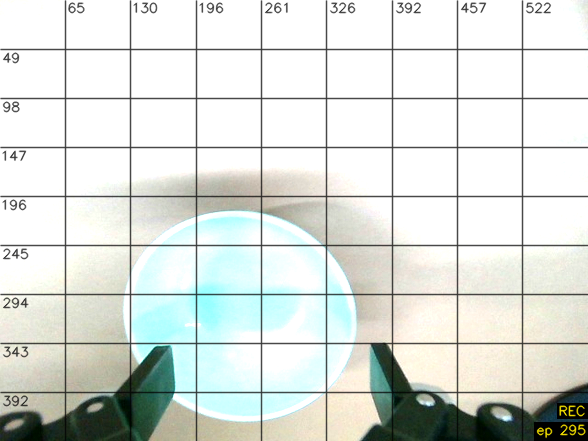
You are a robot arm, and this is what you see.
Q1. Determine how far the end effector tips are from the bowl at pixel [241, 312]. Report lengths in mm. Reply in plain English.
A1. Looks like 95 mm.

